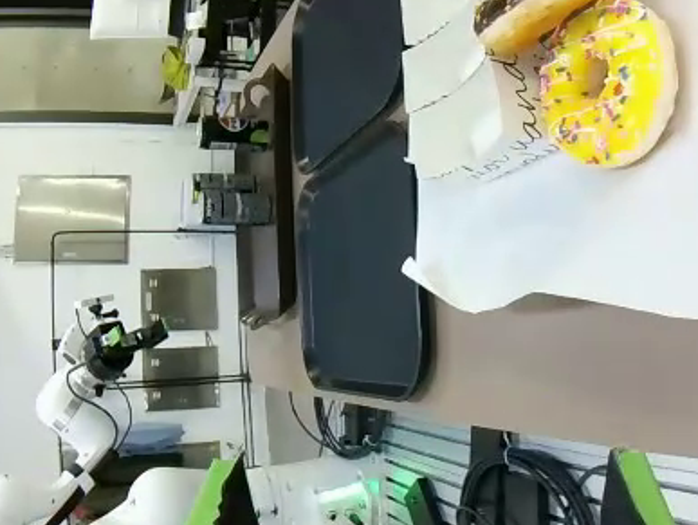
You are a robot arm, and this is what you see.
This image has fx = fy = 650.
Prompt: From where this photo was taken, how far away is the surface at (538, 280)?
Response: The surface at (538, 280) sits about 34.9 cm away.

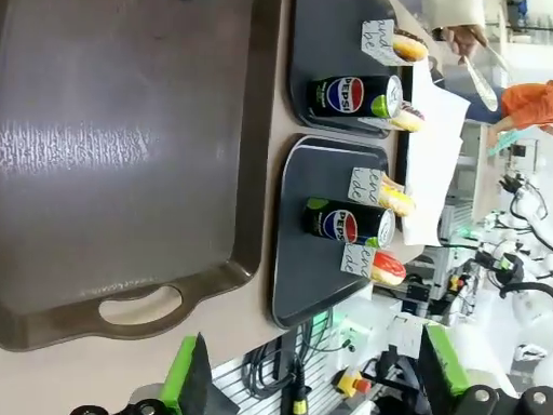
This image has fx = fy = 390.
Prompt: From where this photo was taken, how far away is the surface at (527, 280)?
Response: The surface at (527, 280) sits about 91.0 cm away.

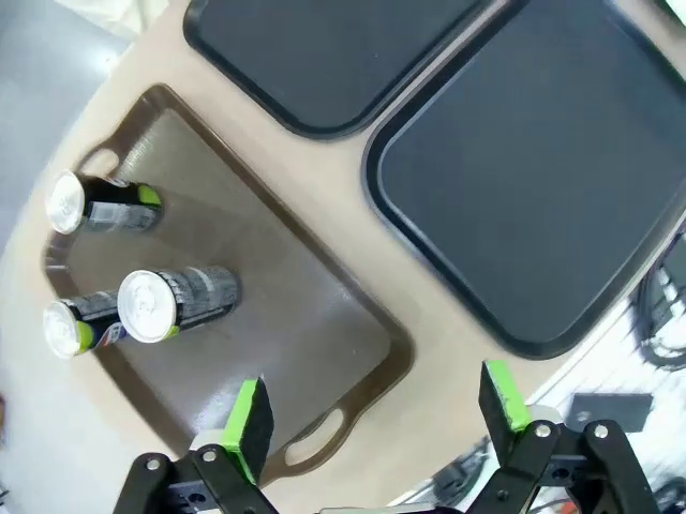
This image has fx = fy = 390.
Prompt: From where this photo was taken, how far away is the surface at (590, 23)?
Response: The surface at (590, 23) sits about 28.3 cm away.

